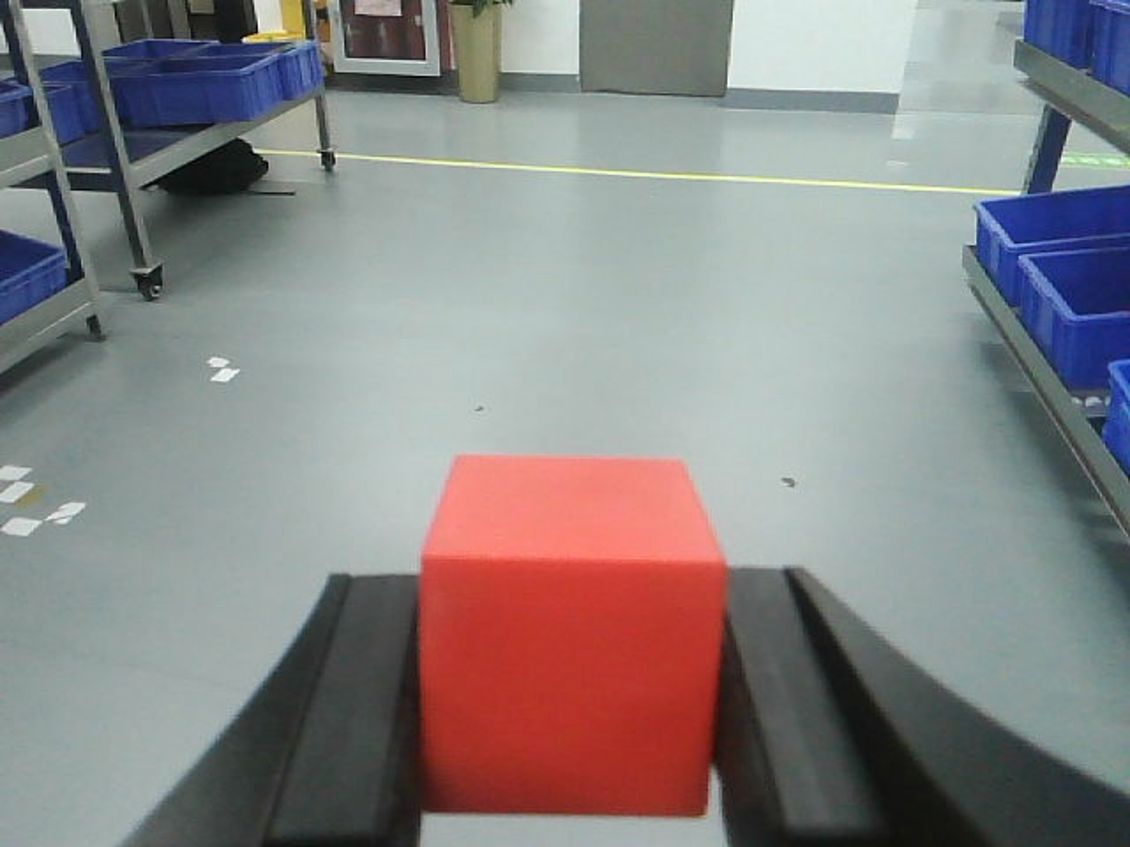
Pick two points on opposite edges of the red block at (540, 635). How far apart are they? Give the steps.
Actual span: about 3.4 cm
Edges: (420, 633), (722, 639)
Apparent span = sqrt((722 - 420)^2 + (639 - 633)^2) = 302 px
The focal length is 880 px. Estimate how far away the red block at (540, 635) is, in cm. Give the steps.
Distance = focal length * actual span / apparent span = 880 * 3.4 / 302 = 9.9 cm
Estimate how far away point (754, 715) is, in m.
0.090
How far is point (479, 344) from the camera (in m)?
2.351
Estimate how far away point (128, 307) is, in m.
2.572
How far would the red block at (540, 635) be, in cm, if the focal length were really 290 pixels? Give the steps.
Distance = focal length * actual span / apparent span = 290 * 3.4 / 302 = 3.3 cm
